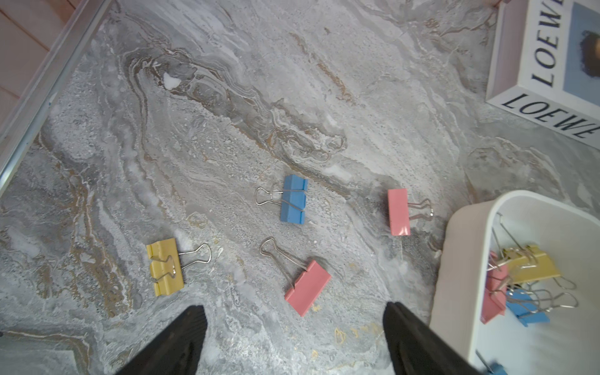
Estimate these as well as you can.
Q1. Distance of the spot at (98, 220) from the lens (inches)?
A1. 8.8 in

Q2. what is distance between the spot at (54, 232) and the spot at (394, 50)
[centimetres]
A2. 45.3 cm

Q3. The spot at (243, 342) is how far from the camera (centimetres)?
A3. 22.4 cm

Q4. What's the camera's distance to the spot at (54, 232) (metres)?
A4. 0.216 m

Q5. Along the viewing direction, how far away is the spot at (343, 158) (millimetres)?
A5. 264 mm

